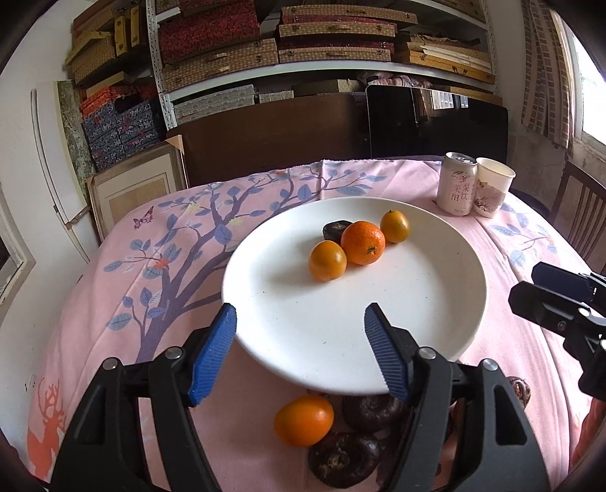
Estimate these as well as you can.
> Tell me the distance from the camera to pixel (431, 346).
Around 0.150 metres
> distance camera pixel (417, 130)
Around 0.883 metres
> For this image, determine the depth of pixel (300, 200).
Around 0.375 metres
